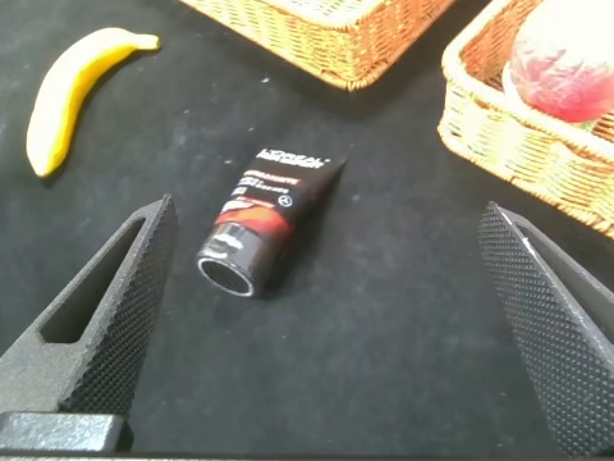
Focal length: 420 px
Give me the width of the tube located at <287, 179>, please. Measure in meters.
0.052 meters
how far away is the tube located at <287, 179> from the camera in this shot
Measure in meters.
0.304 meters
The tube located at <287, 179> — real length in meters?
0.120 meters
